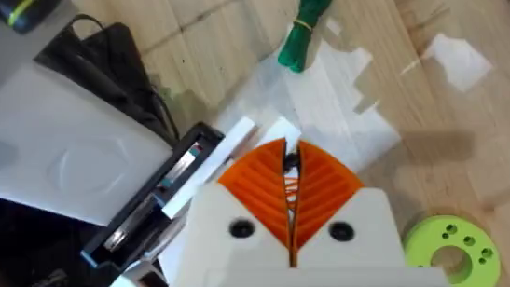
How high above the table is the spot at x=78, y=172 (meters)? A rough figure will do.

0.23

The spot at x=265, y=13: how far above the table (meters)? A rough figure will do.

0.00

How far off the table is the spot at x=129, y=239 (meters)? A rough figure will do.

0.19

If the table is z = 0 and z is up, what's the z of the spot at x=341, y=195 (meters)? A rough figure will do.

0.26

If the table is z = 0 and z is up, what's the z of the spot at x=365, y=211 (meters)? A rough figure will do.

0.27

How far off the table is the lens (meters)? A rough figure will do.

0.37

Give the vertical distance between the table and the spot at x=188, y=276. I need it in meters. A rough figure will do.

0.30

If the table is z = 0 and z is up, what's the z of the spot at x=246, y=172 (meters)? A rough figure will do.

0.26

